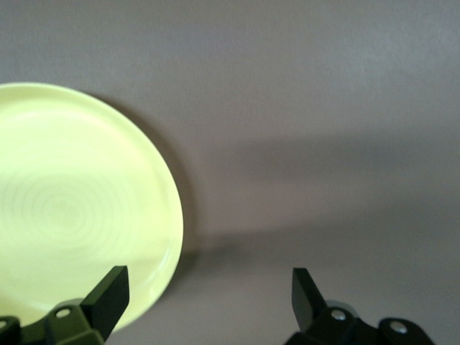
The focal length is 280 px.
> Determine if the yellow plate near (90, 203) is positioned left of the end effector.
Yes.
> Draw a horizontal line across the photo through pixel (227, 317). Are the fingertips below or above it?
Above.
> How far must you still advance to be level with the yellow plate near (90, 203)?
Approximately 0.043 meters.
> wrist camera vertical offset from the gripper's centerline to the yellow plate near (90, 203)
Up: 0.034 meters.
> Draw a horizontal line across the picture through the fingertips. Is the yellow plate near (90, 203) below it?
No.
